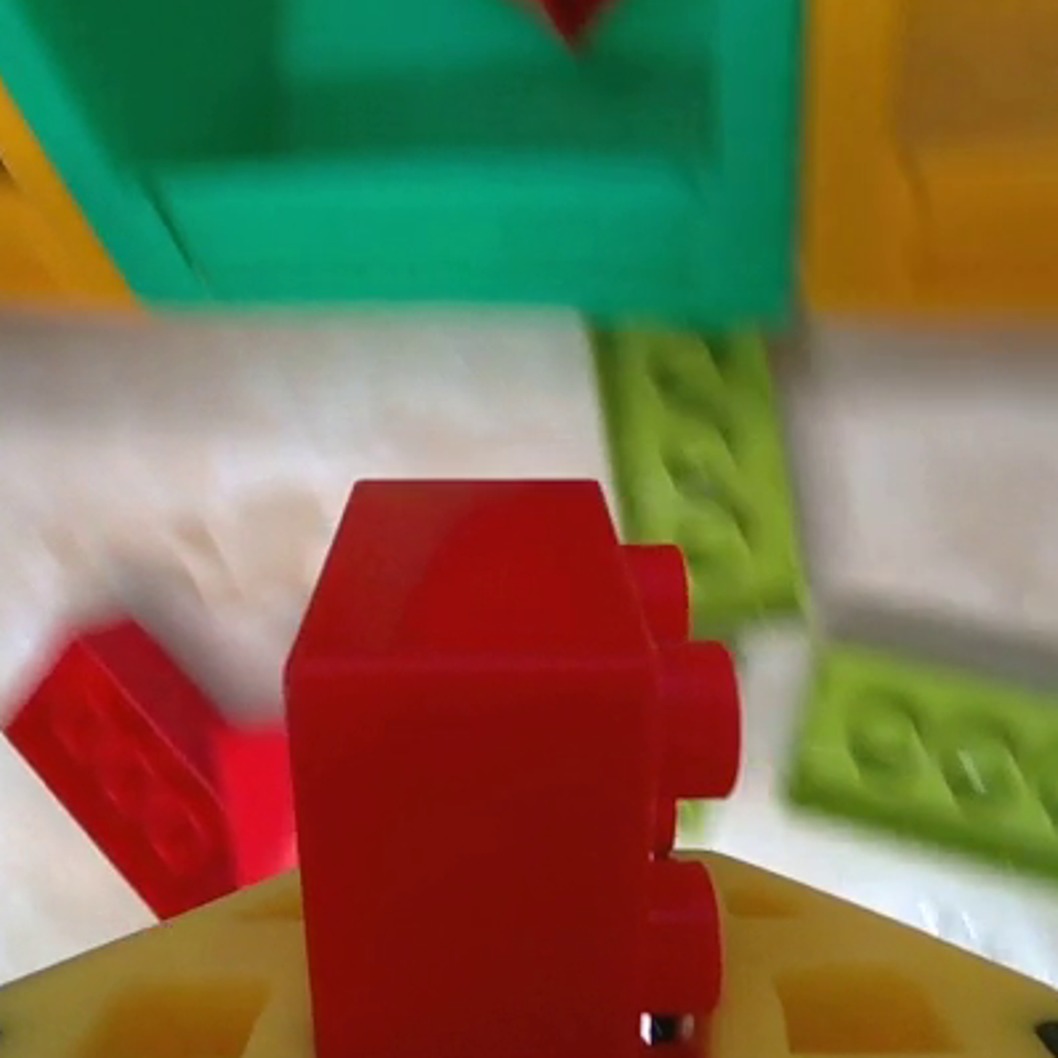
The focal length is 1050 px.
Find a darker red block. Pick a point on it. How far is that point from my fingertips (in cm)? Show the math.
Where the fingertips would meet: at (520, 908), depth ≈ 9.3 cm
Darker red block: at (184, 796), depth ≈ 21.6 cm
Ahead = object depth - fingertip depth = 21.6 - 9.3 = 12.3 cm
Right of the fingertips ≈ -6.9 cm
Down from the fingertips ≈ 2.3 cm
Total distance = √(ahead² + right² + down²) = √(12.3² + (-6.9)² + 2.3²) = 14.3 cm
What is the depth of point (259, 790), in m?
0.199
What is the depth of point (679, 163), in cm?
15.3
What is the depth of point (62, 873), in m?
0.253
